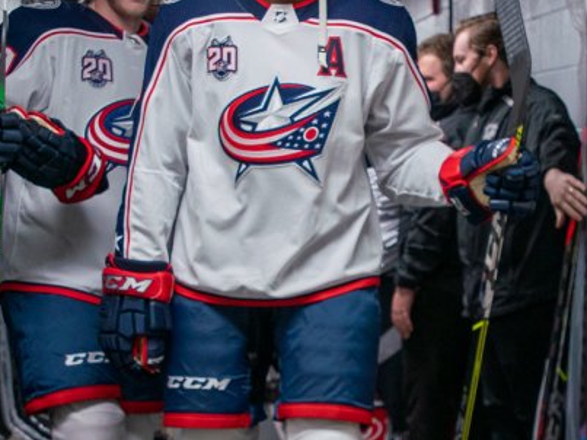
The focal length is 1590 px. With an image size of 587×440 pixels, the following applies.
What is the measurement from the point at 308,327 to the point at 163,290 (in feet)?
0.98

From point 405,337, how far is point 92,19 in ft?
5.51

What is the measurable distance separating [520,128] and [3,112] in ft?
3.48

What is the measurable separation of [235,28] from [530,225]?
53.9 inches

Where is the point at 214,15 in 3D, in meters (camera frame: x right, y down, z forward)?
(-0.16, -0.41, 3.23)

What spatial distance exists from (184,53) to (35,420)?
2.67 meters

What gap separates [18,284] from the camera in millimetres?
3584

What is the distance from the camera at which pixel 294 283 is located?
10.3ft

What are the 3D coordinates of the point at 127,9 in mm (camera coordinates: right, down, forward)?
(-386, -489, 3730)

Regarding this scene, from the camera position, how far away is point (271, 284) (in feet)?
10.3

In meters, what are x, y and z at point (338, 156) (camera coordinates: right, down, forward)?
(0.09, -0.13, 3.19)

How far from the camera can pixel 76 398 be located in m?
3.45

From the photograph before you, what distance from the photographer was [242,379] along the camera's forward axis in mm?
3194

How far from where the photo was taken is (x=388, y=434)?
5174mm

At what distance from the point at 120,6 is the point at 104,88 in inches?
8.3

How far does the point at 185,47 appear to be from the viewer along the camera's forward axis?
10.7 ft

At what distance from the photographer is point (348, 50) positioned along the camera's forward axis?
3.21 m

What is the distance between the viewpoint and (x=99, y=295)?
358cm
